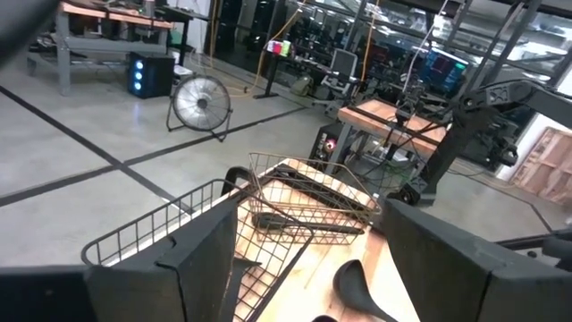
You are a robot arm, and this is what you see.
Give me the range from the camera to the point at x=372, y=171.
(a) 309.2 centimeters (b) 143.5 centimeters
(a) 309.2 centimeters
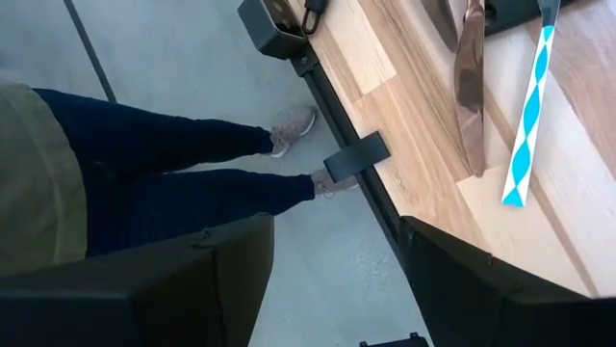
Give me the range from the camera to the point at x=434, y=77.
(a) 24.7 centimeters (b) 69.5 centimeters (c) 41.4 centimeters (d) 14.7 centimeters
(a) 24.7 centimeters
